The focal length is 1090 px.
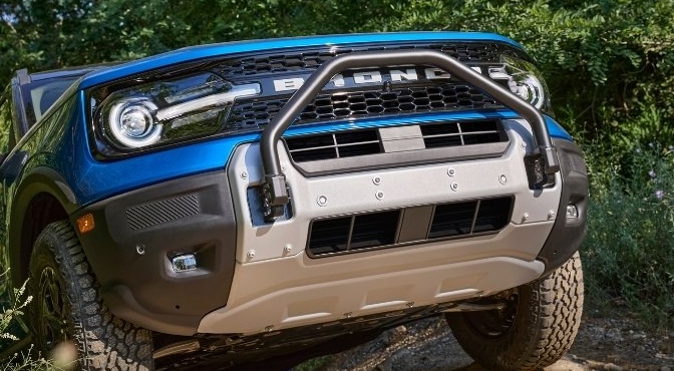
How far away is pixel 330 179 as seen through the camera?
3210 mm

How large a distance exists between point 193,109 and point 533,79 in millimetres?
1271

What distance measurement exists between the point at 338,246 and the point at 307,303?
0.86 ft

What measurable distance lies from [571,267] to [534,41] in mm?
4151

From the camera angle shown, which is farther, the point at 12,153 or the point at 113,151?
the point at 12,153

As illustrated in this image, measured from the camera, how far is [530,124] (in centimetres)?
357

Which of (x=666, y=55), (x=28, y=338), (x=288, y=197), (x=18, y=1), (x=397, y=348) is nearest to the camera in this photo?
(x=288, y=197)

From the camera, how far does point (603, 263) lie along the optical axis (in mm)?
6387

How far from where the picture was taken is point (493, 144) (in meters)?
3.50

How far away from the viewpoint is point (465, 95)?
3.64 m

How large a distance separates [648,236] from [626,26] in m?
2.24

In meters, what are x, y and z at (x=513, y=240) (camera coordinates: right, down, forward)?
(0.58, 0.18, 3.62)

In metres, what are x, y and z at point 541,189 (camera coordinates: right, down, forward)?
(0.67, 0.01, 3.57)

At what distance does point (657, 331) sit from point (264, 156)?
3260 mm

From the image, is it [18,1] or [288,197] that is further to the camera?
[18,1]

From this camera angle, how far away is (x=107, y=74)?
3438 mm

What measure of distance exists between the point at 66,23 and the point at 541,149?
14.4m

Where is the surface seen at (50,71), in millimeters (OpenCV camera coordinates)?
(-1441, -573, 5488)

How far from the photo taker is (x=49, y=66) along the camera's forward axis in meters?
15.8

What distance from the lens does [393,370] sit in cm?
536

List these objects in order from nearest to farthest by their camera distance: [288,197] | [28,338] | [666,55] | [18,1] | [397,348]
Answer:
[288,197]
[28,338]
[397,348]
[666,55]
[18,1]

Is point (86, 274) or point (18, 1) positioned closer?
point (86, 274)

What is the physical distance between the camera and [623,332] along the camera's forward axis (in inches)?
226
